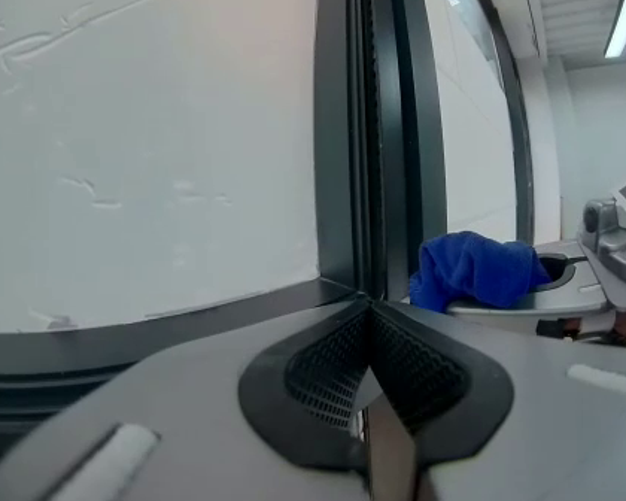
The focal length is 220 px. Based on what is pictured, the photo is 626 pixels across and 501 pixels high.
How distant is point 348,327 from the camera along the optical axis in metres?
0.094

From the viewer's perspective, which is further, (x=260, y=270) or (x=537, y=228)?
(x=537, y=228)

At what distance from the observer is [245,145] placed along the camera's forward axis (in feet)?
0.617

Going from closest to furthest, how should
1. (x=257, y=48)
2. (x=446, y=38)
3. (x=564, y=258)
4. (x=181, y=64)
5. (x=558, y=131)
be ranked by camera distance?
(x=564, y=258) → (x=181, y=64) → (x=257, y=48) → (x=446, y=38) → (x=558, y=131)

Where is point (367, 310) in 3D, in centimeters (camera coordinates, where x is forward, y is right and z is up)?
(10.7, 2.5, -2.9)

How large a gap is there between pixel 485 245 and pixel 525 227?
1.792 meters

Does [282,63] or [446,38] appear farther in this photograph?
[446,38]

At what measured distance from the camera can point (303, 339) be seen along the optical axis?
8.0 cm

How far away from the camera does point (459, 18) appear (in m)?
0.465

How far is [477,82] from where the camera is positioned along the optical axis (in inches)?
22.47

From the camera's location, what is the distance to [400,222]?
188mm

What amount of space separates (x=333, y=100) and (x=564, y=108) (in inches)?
131.88

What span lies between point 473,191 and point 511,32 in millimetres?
2185

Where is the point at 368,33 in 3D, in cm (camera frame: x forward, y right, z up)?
(14.6, 4.3, 20.3)

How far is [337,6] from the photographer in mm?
157

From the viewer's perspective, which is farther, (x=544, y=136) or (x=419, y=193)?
(x=544, y=136)

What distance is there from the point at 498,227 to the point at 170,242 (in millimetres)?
1132

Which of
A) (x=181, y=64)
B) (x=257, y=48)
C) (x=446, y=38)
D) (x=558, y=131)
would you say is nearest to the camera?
(x=181, y=64)

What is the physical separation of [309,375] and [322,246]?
172mm

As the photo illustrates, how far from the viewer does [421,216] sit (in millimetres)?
189

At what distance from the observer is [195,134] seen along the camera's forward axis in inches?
6.43

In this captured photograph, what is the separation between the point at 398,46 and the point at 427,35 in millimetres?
65

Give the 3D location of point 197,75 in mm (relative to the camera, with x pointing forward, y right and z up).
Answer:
(149, -105, 137)
